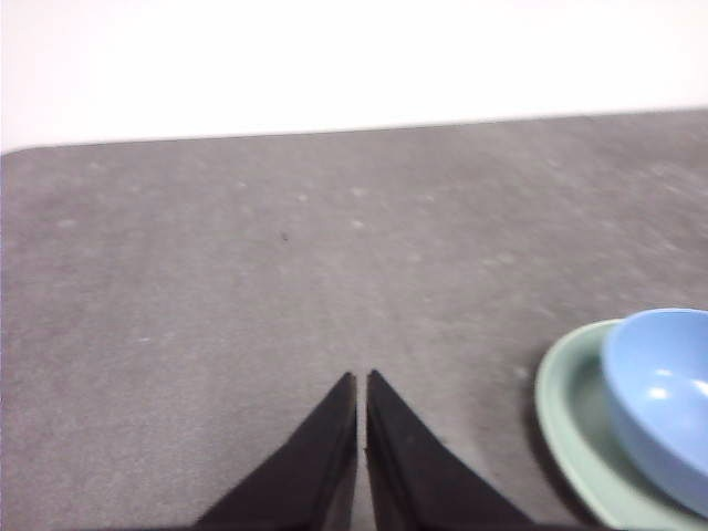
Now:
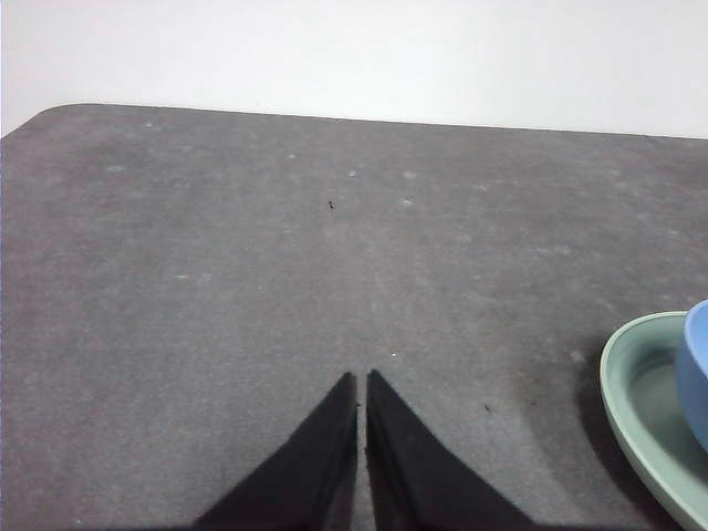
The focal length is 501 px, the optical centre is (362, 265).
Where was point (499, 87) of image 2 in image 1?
[439, 87]
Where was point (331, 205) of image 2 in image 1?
[284, 237]
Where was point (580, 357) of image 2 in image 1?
[525, 374]
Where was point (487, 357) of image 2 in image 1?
[439, 386]
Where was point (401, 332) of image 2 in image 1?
[359, 370]
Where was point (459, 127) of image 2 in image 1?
[405, 129]
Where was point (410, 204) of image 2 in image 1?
[361, 225]
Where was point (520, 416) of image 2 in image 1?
[471, 443]
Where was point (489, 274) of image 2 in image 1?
[439, 295]
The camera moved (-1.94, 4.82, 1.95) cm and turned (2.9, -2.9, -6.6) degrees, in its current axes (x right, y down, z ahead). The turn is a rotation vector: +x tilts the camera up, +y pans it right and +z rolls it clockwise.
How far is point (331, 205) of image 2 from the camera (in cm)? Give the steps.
Same point in image 1: (284, 237)
Lens distortion: small
With the camera's turn undone = (284, 237) rotated by (-2.9, 2.9, 6.6) degrees = (312, 255)
Shift in y = 255 - 205 = 50 px
Pixels from centre = 255 - 265 = -10 px
Depth = (focal length * move down - pixels from centre * move ahead) / shift = (501 * 4.82 - (-10) * 1.95) / 50 = (2414.82 - (-19.5)) / 50 = 2434.32 / 50 = 48.7 cm
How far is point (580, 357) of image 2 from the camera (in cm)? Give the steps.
Same point in image 1: (525, 374)
Lens distortion: small
With the camera's turn undone = (525, 374) rotated by (-2.9, 2.9, 6.6) degrees = (540, 423)
Shift in y = 423 - 357 = 66 px
Pixels from centre = 423 - 265 = 158 px
Depth = (focal length * move down - pixels from centre * move ahead) / shift = (501 * 4.82 - 158 * 1.95) / 66 = (2414.82 - 308.1) / 66 = 2106.72 / 66 = 31.9 cm
